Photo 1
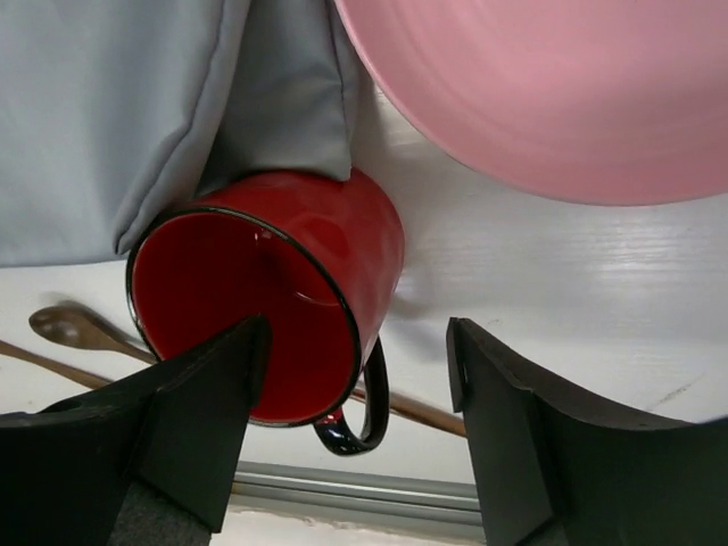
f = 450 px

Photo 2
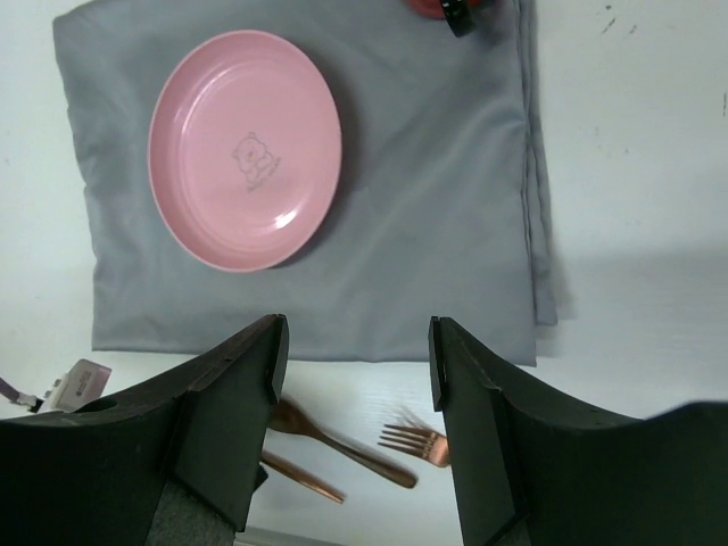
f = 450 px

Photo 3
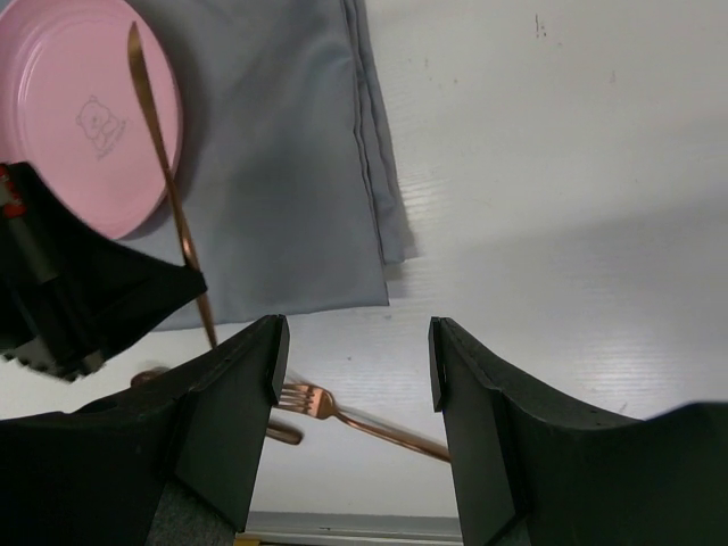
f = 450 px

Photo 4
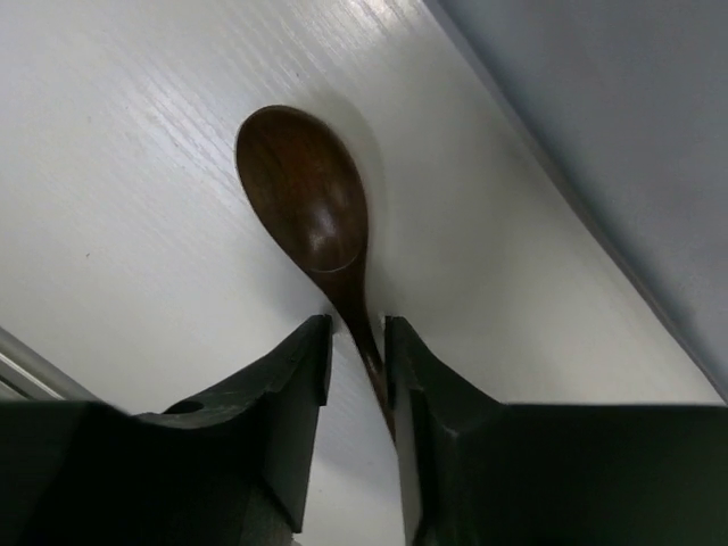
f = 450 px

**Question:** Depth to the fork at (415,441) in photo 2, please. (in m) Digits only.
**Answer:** 0.364

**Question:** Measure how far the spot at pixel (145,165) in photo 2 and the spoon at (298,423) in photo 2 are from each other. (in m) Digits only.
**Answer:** 0.296

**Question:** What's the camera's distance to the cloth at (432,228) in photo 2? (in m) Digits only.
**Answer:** 0.330

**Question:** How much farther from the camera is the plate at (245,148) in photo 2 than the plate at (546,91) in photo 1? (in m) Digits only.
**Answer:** 0.226

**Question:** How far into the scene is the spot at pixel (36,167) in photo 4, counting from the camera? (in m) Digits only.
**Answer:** 0.135

